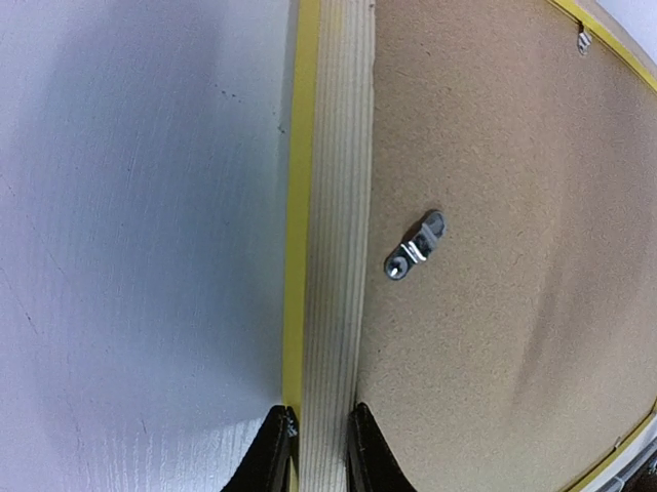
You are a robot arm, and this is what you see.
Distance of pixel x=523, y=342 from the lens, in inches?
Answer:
It's roughly 5.0 in from the lens.
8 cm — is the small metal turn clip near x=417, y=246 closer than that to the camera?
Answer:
Nope.
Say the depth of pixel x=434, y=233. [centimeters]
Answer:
The depth is 10.7 cm.
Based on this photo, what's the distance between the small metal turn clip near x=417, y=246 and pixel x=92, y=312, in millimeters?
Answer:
I'd say 96 mm.
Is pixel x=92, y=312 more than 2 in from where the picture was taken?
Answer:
Yep.
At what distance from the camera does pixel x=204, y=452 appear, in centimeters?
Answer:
9.4 cm from the camera.
